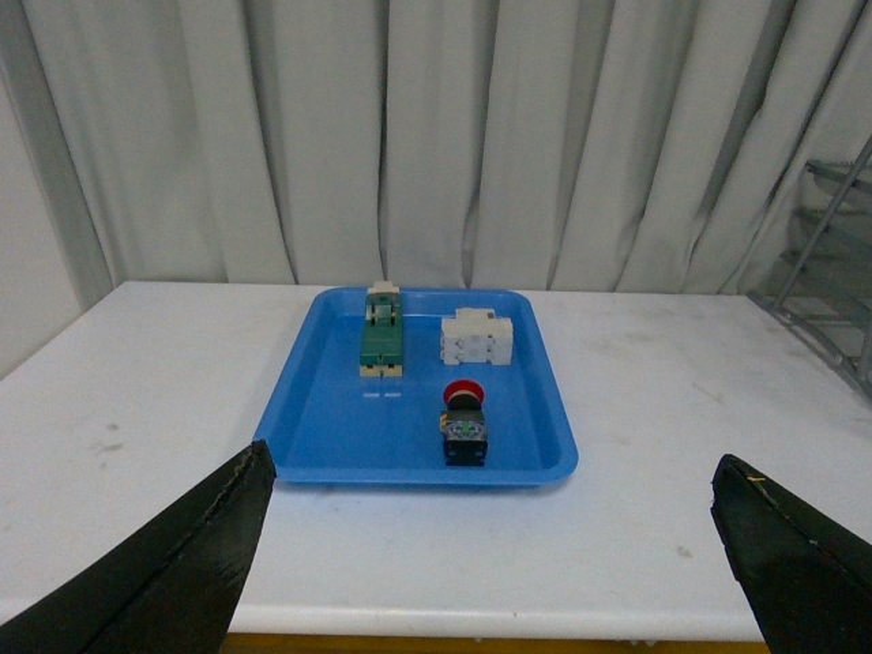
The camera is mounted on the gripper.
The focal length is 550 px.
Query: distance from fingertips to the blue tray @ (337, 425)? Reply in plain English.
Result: About 0.423 meters straight-line.
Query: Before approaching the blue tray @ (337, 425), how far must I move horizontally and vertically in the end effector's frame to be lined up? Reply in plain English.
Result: It's 0.100 meters to the left and 0.258 meters down.
